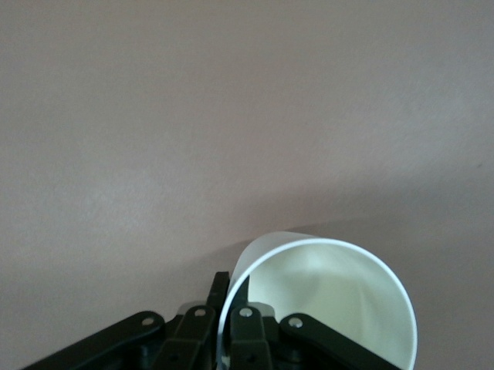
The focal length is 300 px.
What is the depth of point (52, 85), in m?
0.22
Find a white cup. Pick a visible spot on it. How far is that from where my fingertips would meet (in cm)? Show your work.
Where the fingertips would meet: at (230, 301), depth ≈ 16.4 cm
White cup: at (326, 279), depth ≈ 18.9 cm
Forward = object depth - fingertip depth = 18.9 - 16.4 = 2.5 cm
Right of the fingertips ≈ 5.9 cm
Down from the fingertips ≈ -0.4 cm
Straight-line distance = sqrt(forward^2 + right^2 + down^2) = sqrt(2.5^2 + 5.9^2 + (-0.4)^2) = 6.4 cm
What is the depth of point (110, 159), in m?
0.22
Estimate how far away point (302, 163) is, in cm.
21.8
